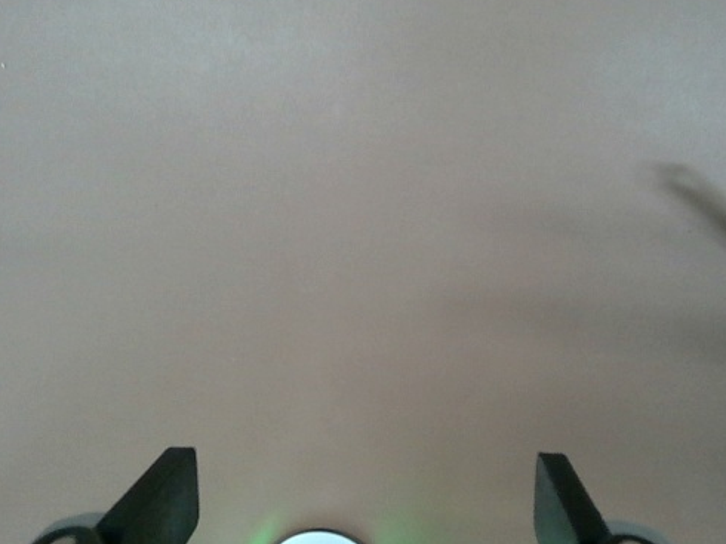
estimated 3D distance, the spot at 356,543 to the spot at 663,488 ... 40.1 cm
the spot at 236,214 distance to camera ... 64.7 cm
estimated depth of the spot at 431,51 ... 58.8 cm
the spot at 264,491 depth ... 74.2 cm
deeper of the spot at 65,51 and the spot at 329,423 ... the spot at 329,423
